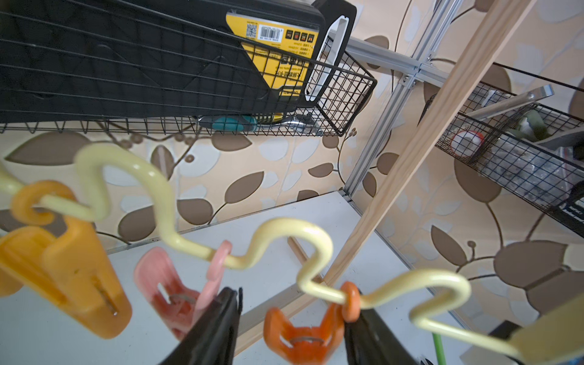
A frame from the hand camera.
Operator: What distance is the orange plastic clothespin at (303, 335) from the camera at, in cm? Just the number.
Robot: 9.9
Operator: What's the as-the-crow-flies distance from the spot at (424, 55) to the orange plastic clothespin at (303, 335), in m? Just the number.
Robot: 0.658
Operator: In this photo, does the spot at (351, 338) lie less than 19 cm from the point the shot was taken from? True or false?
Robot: true
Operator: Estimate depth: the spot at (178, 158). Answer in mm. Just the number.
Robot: 380
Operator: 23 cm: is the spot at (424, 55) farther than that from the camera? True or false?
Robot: true
